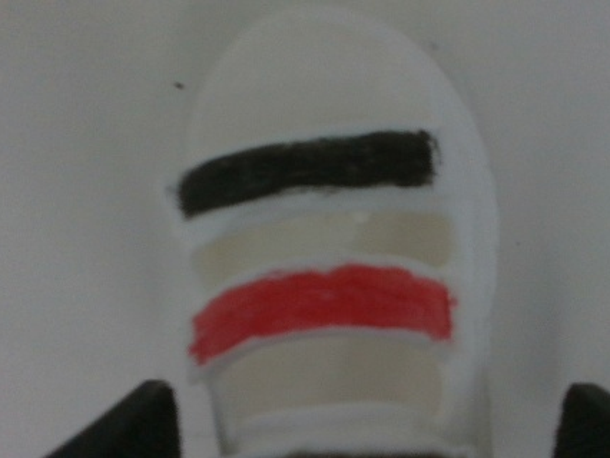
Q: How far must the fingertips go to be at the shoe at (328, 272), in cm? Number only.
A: 4.2
